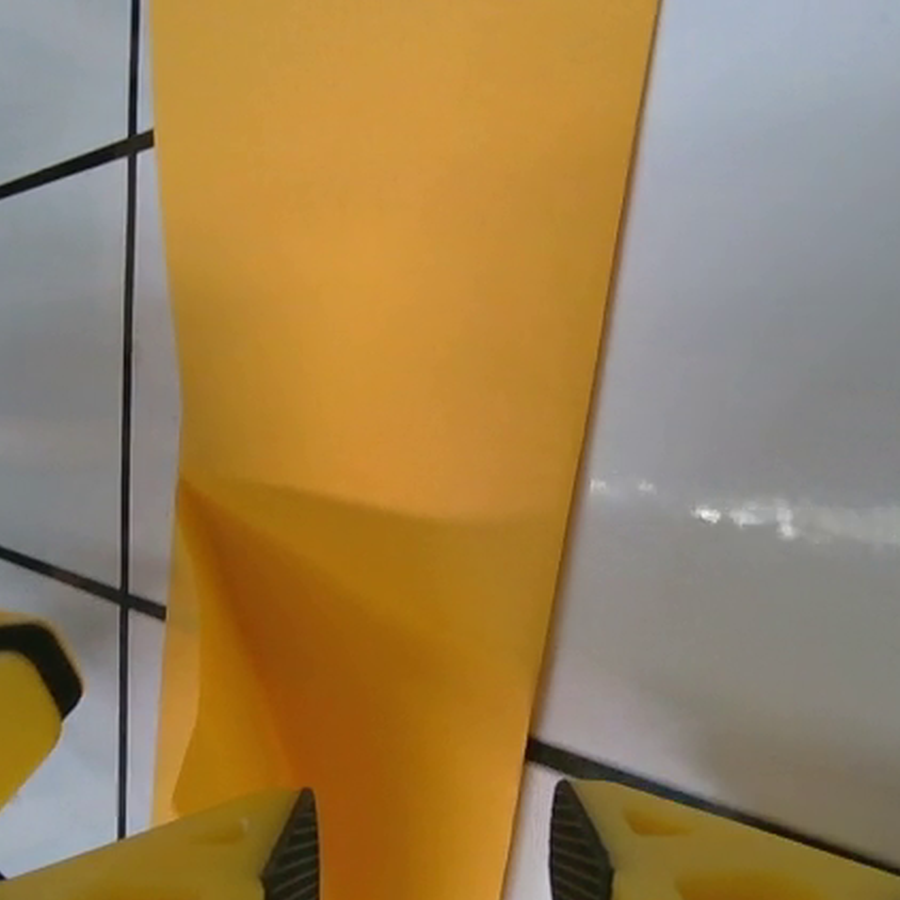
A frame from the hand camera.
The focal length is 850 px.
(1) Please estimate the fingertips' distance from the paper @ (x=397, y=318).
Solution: 7.5 centimeters
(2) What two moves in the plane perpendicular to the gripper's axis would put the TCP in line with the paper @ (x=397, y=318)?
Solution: left by 0.5 centimeters, up by 4.2 centimeters
